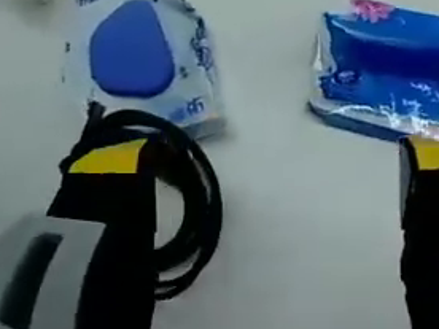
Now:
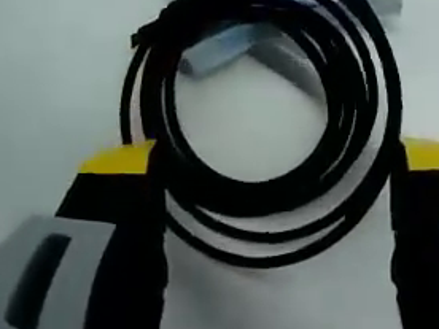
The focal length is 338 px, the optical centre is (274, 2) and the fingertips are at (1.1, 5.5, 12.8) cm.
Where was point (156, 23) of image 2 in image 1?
[69, 157]
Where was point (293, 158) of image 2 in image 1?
[170, 233]
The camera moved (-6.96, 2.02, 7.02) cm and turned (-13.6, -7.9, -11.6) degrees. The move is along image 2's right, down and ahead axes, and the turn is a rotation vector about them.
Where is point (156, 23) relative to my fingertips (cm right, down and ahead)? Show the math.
In image 1: (69, 157)
Lens distortion: too large to triangulate
Depth ≈ 14.1 cm
Right of the camera ≈ -5.1 cm
Down from the camera ≈ 0.9 cm
From the fingertips = (right, down, depth) - fingertips = (-5.1, 0.9, 14.1) - (1.1, 5.5, 12.8) = (-6.2, -4.6, 1.3) cm
Would the fingertips close on that exact spot? no
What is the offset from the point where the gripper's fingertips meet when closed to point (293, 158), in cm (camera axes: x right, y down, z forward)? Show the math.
In image 1: (170, 233)
Lens distortion: too large to triangulate
Depth ≈ 12.8 cm
Right of the camera ≈ 0.8 cm
Down from the camera ≈ 6.4 cm
From the fingertips = (right, down, depth) - fingertips = (0.8, 6.4, 12.8) - (1.1, 5.5, 12.8) = (-0.3, 0.9, 0.0) cm
Would the fingertips close on that exact spot? yes
